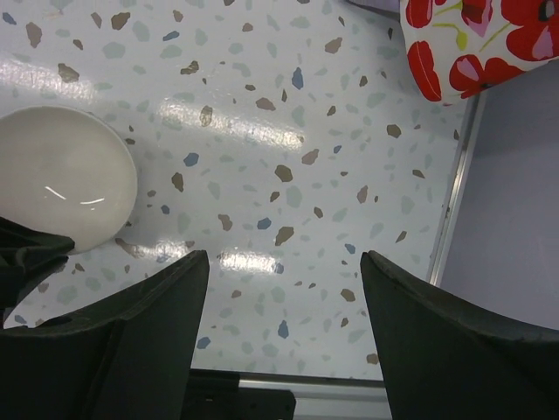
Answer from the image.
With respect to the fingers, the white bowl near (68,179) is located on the left.
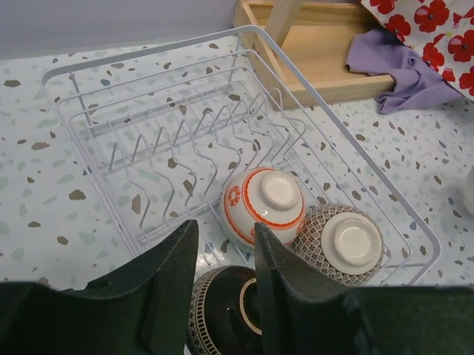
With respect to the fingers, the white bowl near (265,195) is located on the right.
